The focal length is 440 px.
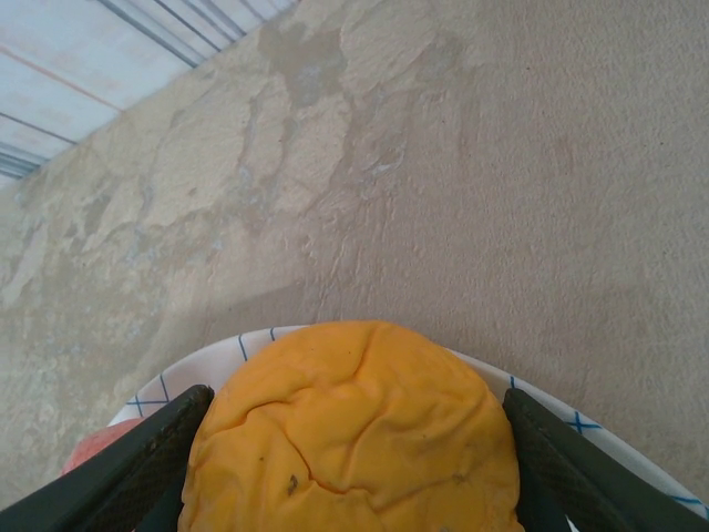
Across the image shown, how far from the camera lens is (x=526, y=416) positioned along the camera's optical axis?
0.080m

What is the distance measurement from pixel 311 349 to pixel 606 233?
75 millimetres

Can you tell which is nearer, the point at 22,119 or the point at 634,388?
the point at 634,388

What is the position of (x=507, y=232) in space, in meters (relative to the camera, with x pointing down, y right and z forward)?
(-0.008, 0.041, 0.115)

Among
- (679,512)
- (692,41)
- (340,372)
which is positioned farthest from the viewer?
(692,41)

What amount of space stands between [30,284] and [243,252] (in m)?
0.142

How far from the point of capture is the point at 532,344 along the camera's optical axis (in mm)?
108

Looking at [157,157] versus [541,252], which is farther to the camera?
[157,157]

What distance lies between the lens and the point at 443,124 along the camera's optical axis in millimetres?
127

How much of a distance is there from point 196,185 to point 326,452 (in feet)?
0.437

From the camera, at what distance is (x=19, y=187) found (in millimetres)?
241

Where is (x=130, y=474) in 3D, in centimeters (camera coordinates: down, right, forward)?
(3.2, -3.3, 6.5)

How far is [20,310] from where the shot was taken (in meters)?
0.223

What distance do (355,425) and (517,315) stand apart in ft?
0.191

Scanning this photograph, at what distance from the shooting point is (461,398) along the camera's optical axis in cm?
7.9

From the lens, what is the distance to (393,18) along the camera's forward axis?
0.460 feet

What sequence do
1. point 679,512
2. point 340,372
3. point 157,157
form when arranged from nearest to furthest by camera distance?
1. point 679,512
2. point 340,372
3. point 157,157

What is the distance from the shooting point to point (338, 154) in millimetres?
143

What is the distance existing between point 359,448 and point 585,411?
0.201 feet

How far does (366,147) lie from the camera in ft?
0.455

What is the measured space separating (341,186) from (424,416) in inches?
3.35

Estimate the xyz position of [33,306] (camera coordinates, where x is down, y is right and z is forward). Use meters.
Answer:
(0.022, -0.160, 0.217)

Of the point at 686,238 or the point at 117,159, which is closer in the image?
the point at 686,238
